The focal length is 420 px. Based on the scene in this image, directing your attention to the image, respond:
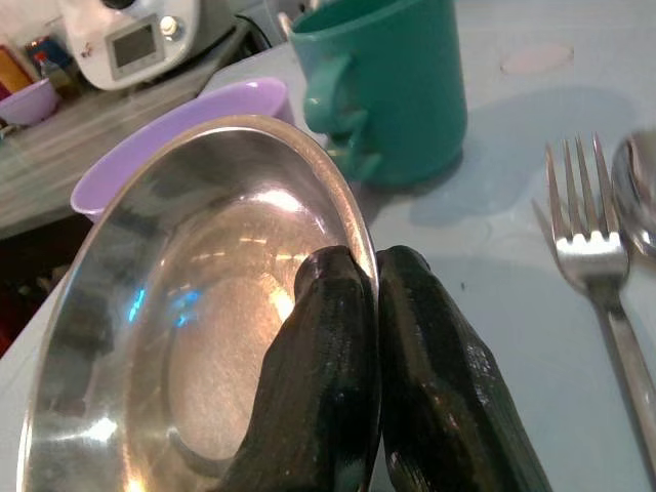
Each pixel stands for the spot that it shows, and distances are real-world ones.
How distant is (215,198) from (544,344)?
131 mm

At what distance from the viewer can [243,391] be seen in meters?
0.14

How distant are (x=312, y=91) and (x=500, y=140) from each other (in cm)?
12.4

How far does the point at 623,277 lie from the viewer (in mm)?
139

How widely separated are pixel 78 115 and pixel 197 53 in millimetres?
283

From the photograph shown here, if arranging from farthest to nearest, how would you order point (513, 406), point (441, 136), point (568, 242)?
point (441, 136) > point (568, 242) > point (513, 406)

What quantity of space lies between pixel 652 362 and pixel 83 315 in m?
0.20

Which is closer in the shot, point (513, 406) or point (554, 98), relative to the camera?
point (513, 406)

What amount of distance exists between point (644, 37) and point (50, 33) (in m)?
1.16

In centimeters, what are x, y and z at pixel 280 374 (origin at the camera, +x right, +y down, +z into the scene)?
(-0.7, 2.0, 6.2)

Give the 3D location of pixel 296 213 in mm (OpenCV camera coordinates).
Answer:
(-11, -10, 146)

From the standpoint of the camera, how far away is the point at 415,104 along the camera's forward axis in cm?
17.3

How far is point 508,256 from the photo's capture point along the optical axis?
0.533 feet

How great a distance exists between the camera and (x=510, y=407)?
0.06 meters

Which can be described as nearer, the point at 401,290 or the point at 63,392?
the point at 401,290

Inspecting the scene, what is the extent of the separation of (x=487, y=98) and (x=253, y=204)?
191 mm

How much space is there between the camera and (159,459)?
0.498ft

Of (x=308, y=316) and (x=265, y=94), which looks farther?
(x=265, y=94)

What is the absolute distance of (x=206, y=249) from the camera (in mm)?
172

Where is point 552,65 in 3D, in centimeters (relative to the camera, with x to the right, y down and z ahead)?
(15.0, -11.7, 27.4)

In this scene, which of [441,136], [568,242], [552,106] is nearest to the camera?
[568,242]

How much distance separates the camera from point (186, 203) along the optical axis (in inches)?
6.71

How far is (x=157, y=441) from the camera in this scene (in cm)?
15.6
